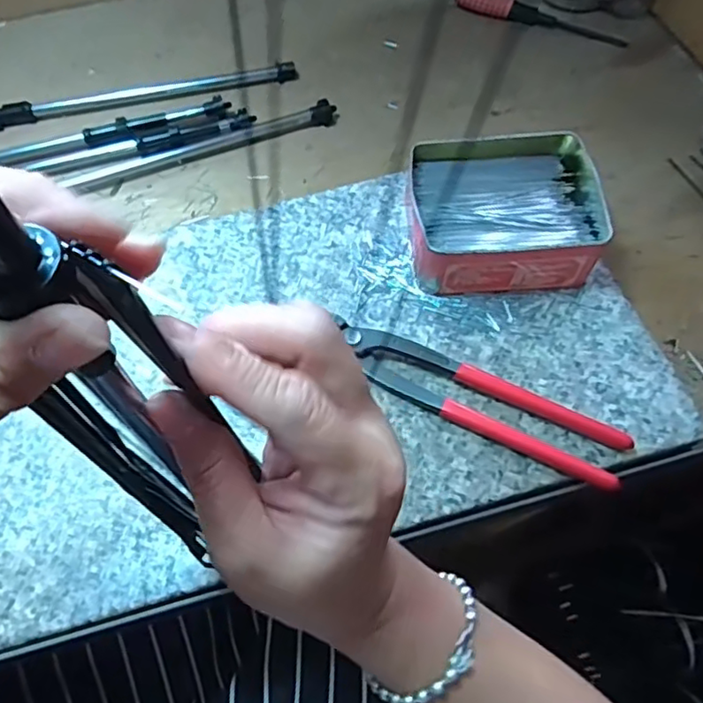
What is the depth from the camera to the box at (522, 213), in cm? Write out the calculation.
Opposite edges: (407, 215), (610, 216)
Physical size across the line of sight ≈ 14.0 cm
Size in pixels = √((610 - 407)² + (216 - 215)²) = 203 px
Focal length ≈ 620 px
Distance = focal length · physical size / size in pixels = 620 · 14.0 / 203 = 42.8 cm
